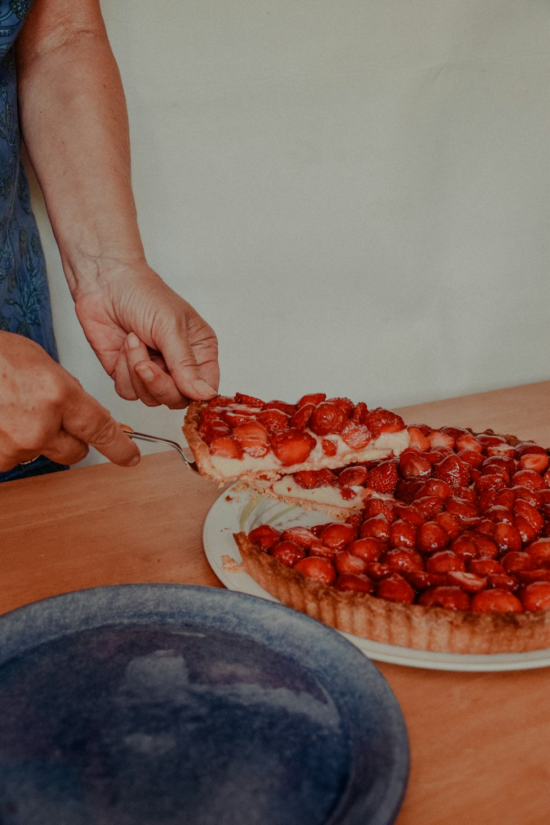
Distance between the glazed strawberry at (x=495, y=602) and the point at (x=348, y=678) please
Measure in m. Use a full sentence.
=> The direct distance between the glazed strawberry at (x=495, y=602) and the point at (x=348, y=678) works out to 0.128 metres.
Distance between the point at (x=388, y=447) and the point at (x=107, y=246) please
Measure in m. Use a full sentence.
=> The direct distance between the point at (x=388, y=447) and the point at (x=107, y=246) works out to 0.283 metres.
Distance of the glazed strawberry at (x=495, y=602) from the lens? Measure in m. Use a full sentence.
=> The glazed strawberry at (x=495, y=602) appears at a camera distance of 0.651 metres.
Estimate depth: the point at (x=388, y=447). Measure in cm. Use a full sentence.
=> Seen from the camera, the point at (x=388, y=447) lies at a depth of 82.5 centimetres.
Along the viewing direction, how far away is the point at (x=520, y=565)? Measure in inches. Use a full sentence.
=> From the viewpoint of this photo, the point at (x=520, y=565) is 26.9 inches away.
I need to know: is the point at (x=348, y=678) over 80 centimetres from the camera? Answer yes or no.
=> No.
